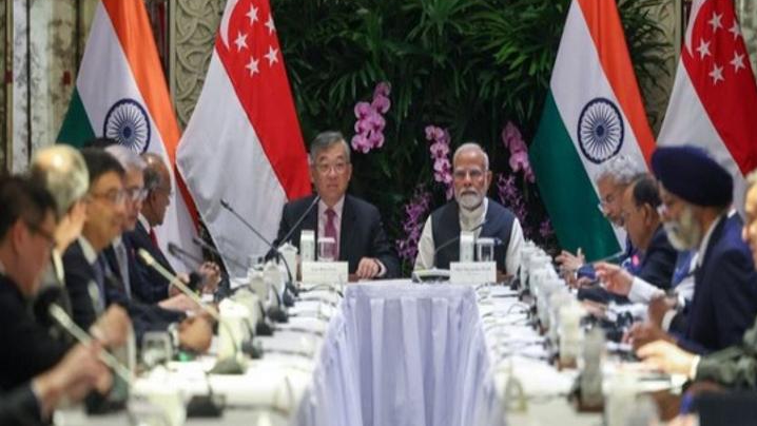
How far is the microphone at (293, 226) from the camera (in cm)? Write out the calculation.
Edges: (319, 196), (271, 250)
Physical size across the line of sight ≈ 33.9 cm
Apparent size = √((319 - 271)² + (250 - 196)²) = 72 px
Focal length ≈ 2840 px
Depth = focal length × physical size / apparent size = 2840 × 33.9 / 72 = 1337.2 cm
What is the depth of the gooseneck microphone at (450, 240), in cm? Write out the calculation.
Edges: (432, 232), (489, 232)
Physical size across the line of sight ≈ 27.7 cm
Apparent size = 489 - 432 = 57 px
Depth = focal length × physical size / apparent size = 2840 × 27.7 / 57 = 1380.1 cm
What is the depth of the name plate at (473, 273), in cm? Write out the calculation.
Edges: (449, 273), (496, 272)
Physical size across the line of sight ≈ 21.0 cm
Apparent size = √((496 - 449)² + (273 - 272)²) = 47 px
Depth = focal length × physical size / apparent size = 2840 × 21.0 / 47 = 1268.9 cm
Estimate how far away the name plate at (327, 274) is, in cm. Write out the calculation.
Edges: (300, 272), (348, 272)
Physical size across the line of sight ≈ 21.2 cm
Apparent size = 348 - 300 = 48 px
Depth = focal length × physical size / apparent size = 2840 × 21.2 / 48 = 1254.3 cm
